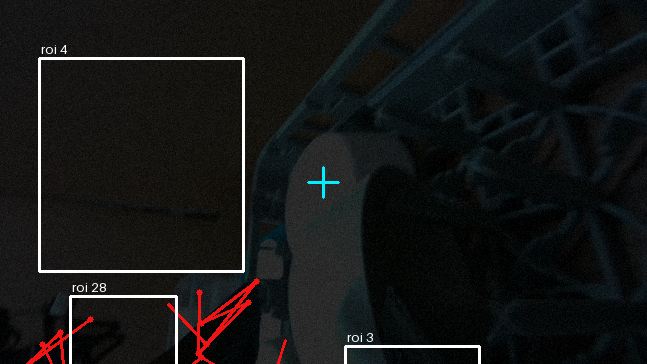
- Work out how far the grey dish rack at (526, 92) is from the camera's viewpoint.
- 15.5 cm
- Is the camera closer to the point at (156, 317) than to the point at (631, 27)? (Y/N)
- N
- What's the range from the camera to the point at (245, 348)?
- 8.1 cm
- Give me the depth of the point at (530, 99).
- 16.0 cm
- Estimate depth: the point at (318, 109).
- 26.4 cm
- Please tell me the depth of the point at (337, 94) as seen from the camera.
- 24.6 cm
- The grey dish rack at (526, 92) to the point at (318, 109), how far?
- 14.8 cm
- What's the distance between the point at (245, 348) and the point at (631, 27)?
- 20.5 cm
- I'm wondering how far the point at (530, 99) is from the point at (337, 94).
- 12.7 cm
